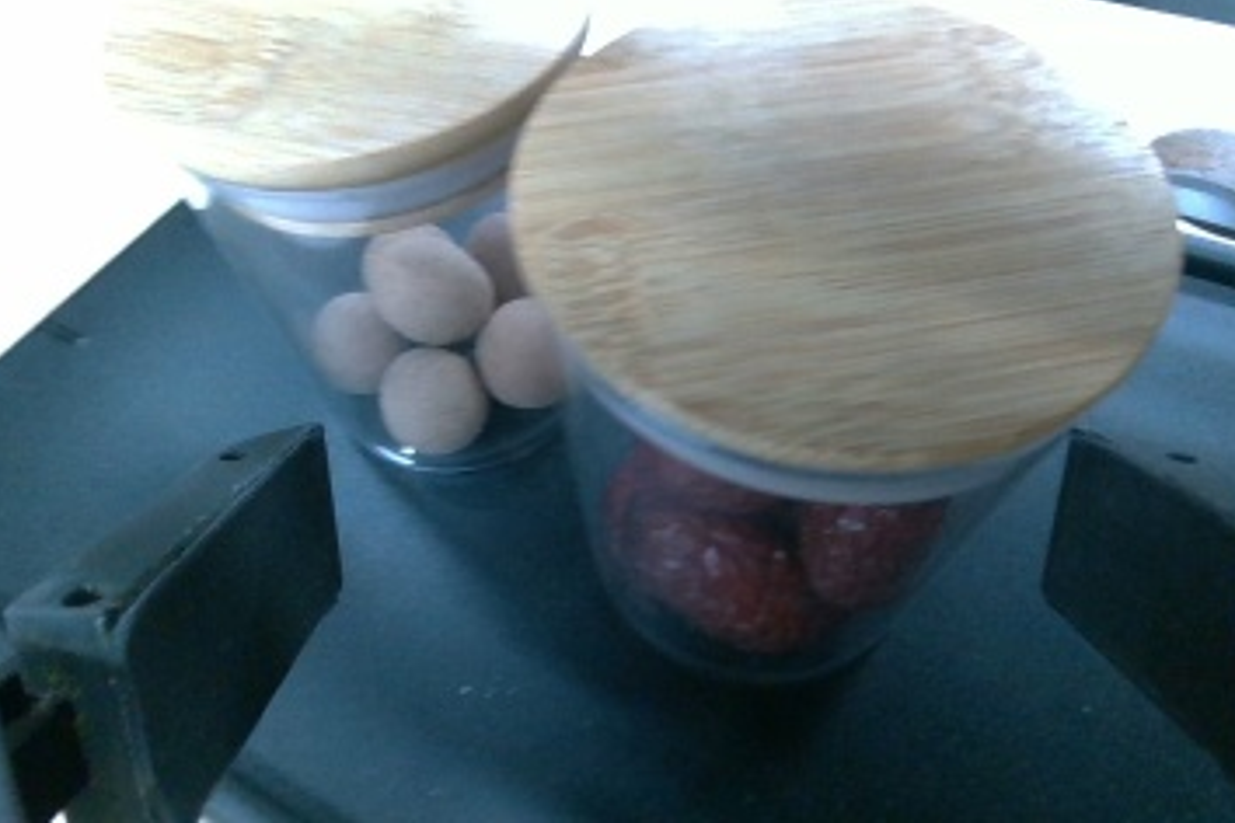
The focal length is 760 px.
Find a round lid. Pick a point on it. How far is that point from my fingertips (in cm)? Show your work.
Where the fingertips would meet: at (679, 462), depth ≈ 11.2 cm
Round lid: at (849, 238), depth ≈ 7.5 cm
Ahead = object depth - fingertip depth = 7.5 - 11.2 = -3.7 cm
Right of the fingertips ≈ 1.4 cm
Down from the fingertips ≈ -2.5 cm
Straight-line distance = √(ahead² + right² + down²) = √((-3.7)² + 1.4² + (-2.5)²) = 4.7 cm
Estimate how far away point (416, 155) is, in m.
0.09
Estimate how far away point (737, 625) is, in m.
0.11
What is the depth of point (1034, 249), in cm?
7.3
